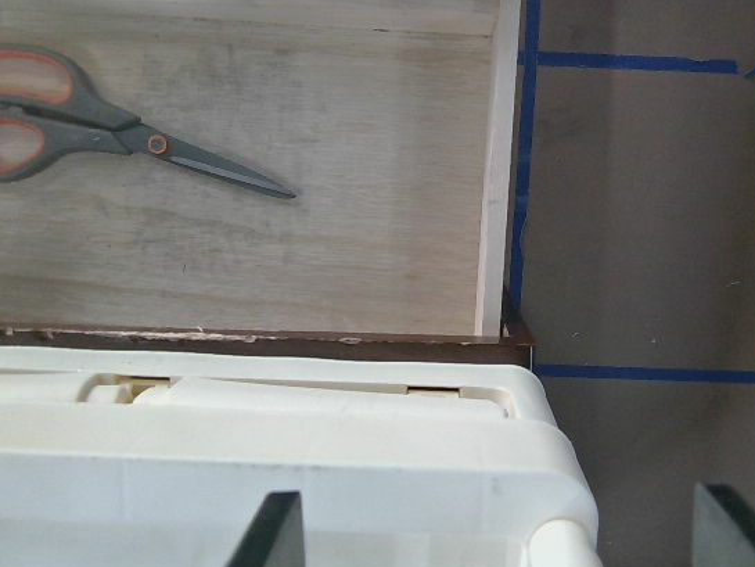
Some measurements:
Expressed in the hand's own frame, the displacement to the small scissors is 23 centimetres left, 12 centimetres up and 20 centimetres forward.
